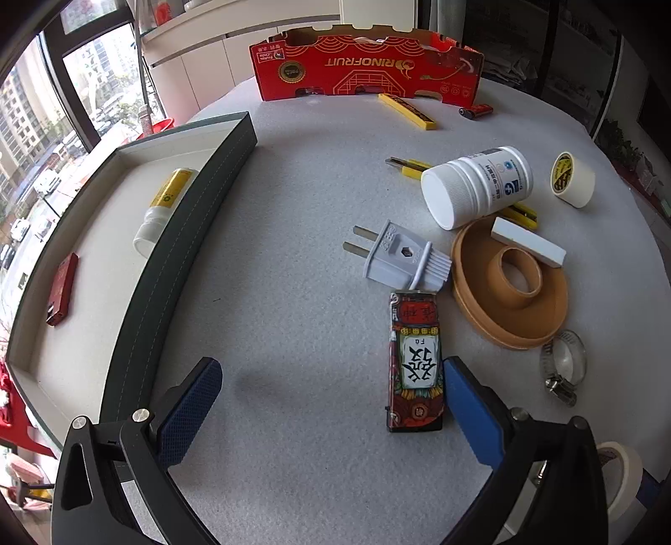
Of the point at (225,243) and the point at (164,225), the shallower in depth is the point at (164,225).
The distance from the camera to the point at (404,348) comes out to 10.6 cm.
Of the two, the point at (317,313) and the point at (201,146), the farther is the point at (201,146).
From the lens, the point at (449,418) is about 10.0 cm away.
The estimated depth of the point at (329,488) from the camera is 8.9 cm.
